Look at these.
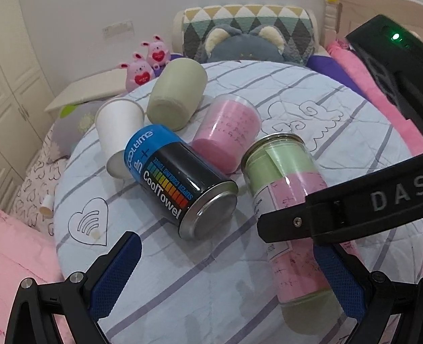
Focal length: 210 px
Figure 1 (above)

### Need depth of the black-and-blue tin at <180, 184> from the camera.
approx. 6.0 inches

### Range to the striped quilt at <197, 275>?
approx. 6.4 inches

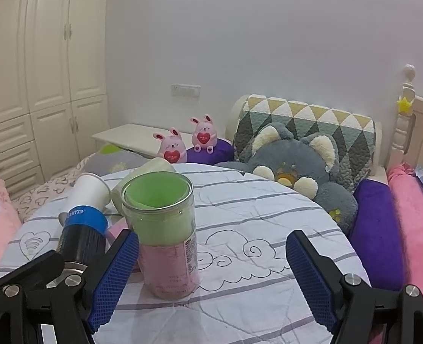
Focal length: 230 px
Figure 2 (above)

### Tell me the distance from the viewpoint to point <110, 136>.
approx. 62.0 inches

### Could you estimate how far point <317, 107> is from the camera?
approx. 40.1 inches

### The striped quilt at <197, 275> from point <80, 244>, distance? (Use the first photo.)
approx. 5.4 inches

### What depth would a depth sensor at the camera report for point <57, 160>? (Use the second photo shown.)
approx. 66.2 inches

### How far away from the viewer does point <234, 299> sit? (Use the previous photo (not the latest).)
approx. 5.7 inches

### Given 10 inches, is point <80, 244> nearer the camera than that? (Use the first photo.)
yep

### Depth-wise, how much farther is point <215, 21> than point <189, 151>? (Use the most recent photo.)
approx. 6.3 inches

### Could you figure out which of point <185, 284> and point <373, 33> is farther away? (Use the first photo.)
point <185, 284>

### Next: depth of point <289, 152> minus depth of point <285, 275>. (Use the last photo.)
approx. 24.7 inches

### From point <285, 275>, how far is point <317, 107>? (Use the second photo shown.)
approx. 38.2 inches

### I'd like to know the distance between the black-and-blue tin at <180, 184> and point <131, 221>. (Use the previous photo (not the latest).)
approx. 3.5 inches

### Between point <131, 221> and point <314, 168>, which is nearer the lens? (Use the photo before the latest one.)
point <314, 168>

